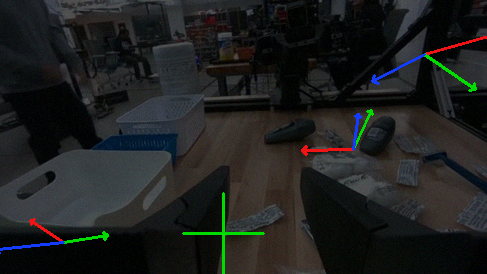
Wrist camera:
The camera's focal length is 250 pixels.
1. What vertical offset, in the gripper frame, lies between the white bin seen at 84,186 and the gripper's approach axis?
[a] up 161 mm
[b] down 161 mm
b
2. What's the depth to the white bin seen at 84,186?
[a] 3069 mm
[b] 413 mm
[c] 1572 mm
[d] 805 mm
b
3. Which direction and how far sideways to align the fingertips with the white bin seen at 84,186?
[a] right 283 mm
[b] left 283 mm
b
